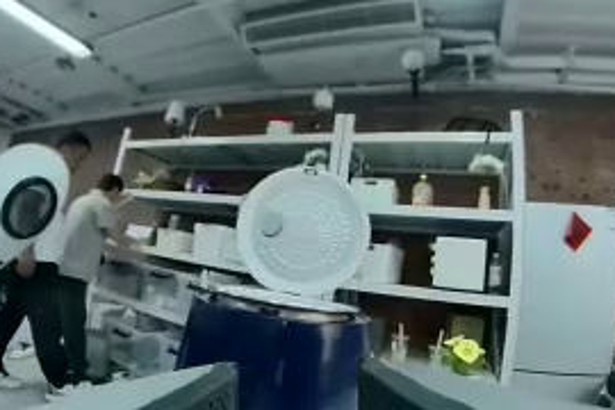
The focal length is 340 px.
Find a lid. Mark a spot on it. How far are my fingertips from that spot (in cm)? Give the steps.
Where the fingertips would meet: pixel (319, 353), depth ≈ 11.0 cm
Lid: pixel (299, 228), depth ≈ 68.8 cm
Forward = object depth − fingertip depth = 68.8 − 11.0 = 57.8 cm
Right of the fingertips ≈ 0.0 cm
Down from the fingertips ≈ 1.6 cm
Distance = √(forward² + right² + down²) = √(57.8² + 0.0² + 1.6²) = 57.8 cm
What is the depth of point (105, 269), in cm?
250.2
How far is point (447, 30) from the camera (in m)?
2.074
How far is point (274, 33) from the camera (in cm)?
228.3
